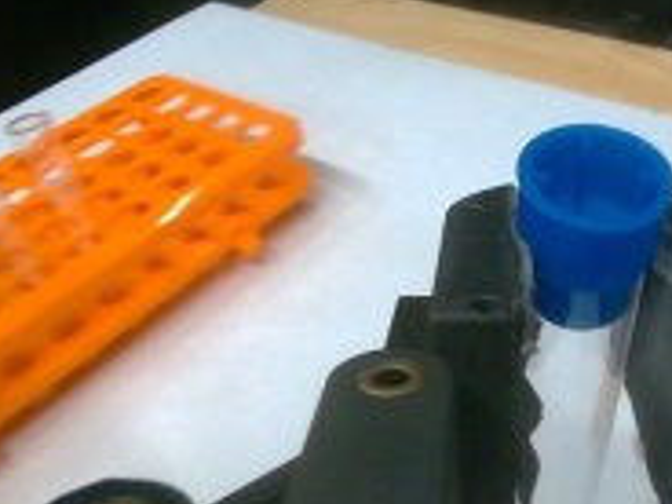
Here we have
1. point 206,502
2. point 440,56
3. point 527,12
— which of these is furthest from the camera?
point 527,12

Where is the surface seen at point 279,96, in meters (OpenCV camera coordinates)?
(-0.033, -0.099, 0.514)

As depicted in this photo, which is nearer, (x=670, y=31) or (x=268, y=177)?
(x=268, y=177)

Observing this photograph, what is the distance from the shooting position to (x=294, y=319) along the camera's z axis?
1.164ft

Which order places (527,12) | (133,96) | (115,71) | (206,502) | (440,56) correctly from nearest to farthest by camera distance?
(206,502) < (133,96) < (440,56) < (115,71) < (527,12)

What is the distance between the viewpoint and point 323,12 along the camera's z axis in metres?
0.644

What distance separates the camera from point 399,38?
1.896 feet

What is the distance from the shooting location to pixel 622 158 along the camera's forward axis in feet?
0.238

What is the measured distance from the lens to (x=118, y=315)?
1.167 ft

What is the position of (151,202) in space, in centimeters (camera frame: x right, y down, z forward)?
(-7.7, -2.2, 36.5)

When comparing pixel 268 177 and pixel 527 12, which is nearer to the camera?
pixel 268 177

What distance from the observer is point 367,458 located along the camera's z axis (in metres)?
0.062

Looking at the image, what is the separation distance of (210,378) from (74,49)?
101.6cm

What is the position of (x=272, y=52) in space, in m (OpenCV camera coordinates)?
(-0.042, -0.138, 0.563)

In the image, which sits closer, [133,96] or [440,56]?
[133,96]

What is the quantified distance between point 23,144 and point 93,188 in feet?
0.232

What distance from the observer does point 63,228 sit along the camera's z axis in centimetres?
36.0

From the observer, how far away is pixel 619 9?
5.119 ft

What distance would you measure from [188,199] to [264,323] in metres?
0.063

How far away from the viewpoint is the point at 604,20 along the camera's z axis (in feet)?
5.199

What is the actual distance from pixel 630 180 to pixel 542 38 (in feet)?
1.626
